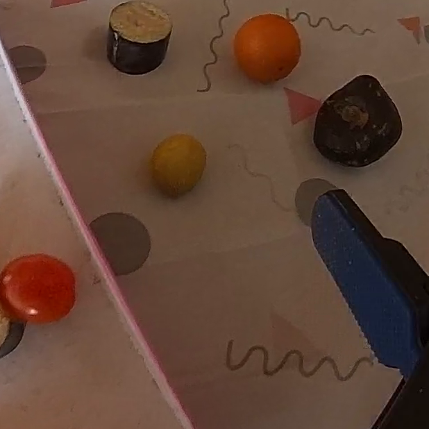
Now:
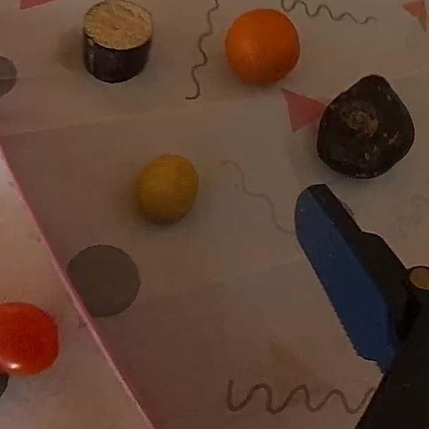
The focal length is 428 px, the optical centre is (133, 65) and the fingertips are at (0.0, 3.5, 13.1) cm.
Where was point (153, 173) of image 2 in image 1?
[166, 149]
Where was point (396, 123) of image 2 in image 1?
[384, 116]
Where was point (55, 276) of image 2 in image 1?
[77, 234]
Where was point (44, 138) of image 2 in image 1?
[70, 118]
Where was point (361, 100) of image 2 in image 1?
[353, 96]
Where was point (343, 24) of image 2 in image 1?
[342, 34]
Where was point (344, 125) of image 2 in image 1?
[338, 117]
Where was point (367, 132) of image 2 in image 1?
[358, 123]
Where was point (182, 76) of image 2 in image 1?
[194, 72]
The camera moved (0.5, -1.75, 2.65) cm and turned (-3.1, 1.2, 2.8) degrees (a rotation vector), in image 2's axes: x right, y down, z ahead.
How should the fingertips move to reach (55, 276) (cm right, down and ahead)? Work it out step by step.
Match in image 1: (77, 234)
Lens distortion: too large to triangulate
Depth ≈ 15.7 cm
Right of the camera ≈ -3.2 cm
Down from the camera ≈ 8.6 cm
Offset = (right, down, depth) - fingertips = (-3.2, 8.6, 15.7) - (0.0, 3.5, 13.1) = (-3.2, 5.1, 2.6) cm
Would the fingertips close on that exact spot? no
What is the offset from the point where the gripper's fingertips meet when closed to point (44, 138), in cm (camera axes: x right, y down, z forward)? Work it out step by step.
Match in image 1: (70, 118)
Lens distortion: small
Corrected for the turn = (70, 118) rotated by (3.1, -1.2, -2.8) degrees = (63, 98)
Disparity in y = 98 - 138 = -40 px
Pixels from centre = 98 - 65 = 33 px
Depth = (focal length × move down - pixels from centre × move ahead) / disparity = (428 × (-1.75) - 33 × 2.65) / (-40) = (-749 - 87.45) / (-40) = -836.45 / (-40) = 20.9 cm
Right of the camera = (x - centre x) × depth / focal length = (44 - 133) × 20.9 / 428 = -4.3 cm
Down from the camera = (y - centre y) × depth / focal length = (138 - 65) × 20.9 / 428 = 3.6 cm
Offset = (right, down, depth) - fingertips = (-4.3, 3.6, 20.9) - (0.0, 3.5, 13.1) = (-4.3, 0.1, 7.8) cm
Would the fingertips close on that exact spot? no
